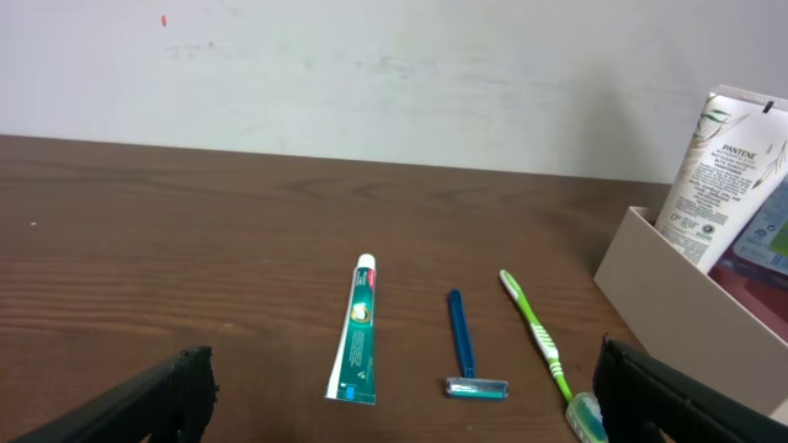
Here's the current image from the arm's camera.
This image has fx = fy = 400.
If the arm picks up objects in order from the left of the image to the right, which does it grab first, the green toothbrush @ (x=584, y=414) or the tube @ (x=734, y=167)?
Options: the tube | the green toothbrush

the green toothbrush

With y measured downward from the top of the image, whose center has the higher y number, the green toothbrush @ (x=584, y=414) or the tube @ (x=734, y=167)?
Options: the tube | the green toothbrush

the green toothbrush

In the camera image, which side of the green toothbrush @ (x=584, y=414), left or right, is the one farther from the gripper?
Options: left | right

right

